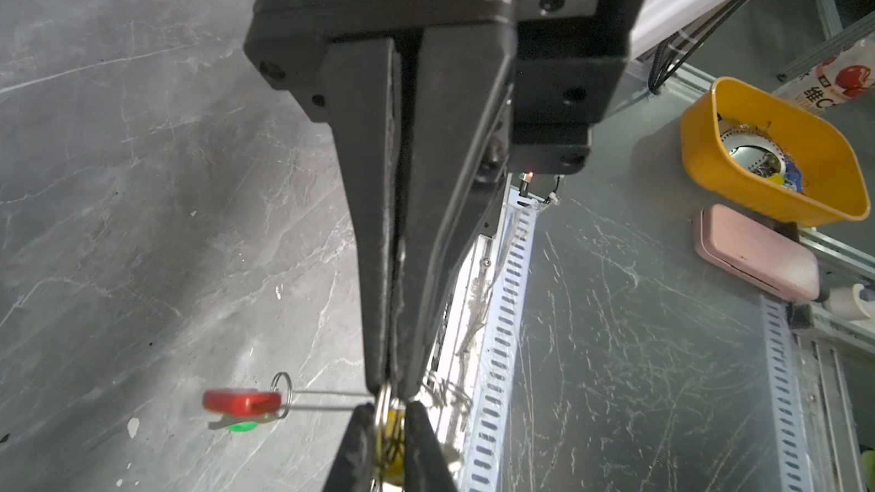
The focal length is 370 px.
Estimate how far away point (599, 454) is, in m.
0.378
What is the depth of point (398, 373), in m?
0.085
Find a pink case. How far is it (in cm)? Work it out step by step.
Pixel: (738, 244)
Edges: (745, 280), (771, 230)
Span in pixels = sqrt((771 - 745)^2 + (280 - 230)^2) = 56 px
Real span ≈ 7.6 cm
Depth = focal length * real span / span in pixels = 370 * 7.6 / 56 = 50.2 cm
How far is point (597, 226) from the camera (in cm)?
47.5
